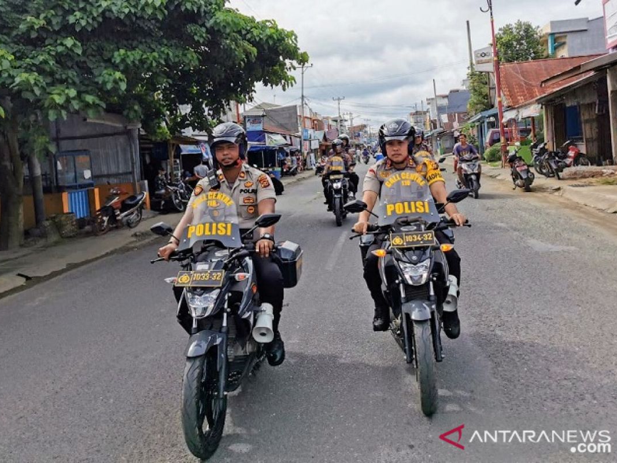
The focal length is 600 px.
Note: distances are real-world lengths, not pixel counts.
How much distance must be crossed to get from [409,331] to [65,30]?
893 centimetres

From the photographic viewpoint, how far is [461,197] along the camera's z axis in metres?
4.03

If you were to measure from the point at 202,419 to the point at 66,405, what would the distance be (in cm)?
141

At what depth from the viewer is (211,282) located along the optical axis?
3378 mm

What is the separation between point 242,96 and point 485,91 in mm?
30882

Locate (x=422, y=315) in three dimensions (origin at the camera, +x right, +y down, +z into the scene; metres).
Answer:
(0.66, 0.49, 3.50)

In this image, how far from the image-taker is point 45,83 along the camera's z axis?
9.41 meters

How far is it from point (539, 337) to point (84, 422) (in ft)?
11.1

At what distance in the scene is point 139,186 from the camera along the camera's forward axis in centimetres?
1812

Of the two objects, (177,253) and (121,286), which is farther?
(121,286)

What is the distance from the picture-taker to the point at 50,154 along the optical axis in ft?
47.3

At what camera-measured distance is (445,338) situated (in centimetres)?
489

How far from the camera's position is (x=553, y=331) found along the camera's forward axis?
486cm

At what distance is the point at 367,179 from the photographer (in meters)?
4.63

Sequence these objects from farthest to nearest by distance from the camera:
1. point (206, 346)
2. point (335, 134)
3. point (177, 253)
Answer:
point (335, 134)
point (177, 253)
point (206, 346)

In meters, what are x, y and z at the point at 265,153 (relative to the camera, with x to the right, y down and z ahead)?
(-2.94, -5.28, 41.03)

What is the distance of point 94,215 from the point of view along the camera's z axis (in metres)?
14.4

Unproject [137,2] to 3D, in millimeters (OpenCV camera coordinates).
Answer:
(-2848, -3815, 10078)

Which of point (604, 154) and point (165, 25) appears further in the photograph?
point (604, 154)

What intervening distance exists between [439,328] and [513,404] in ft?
2.01

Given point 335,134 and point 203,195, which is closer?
point 203,195

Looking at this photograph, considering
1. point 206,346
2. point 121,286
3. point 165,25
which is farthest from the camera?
point 165,25

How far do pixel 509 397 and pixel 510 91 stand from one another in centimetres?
3099
